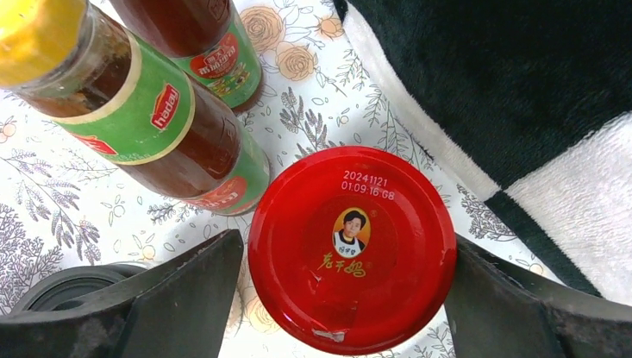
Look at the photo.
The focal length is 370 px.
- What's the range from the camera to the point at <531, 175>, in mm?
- 153 mm
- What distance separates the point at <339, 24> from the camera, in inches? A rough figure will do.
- 11 in
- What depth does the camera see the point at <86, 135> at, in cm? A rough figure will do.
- 12 cm
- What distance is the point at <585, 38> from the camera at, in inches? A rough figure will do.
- 4 in
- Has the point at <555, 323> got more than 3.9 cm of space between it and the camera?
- Yes
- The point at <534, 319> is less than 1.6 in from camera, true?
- No
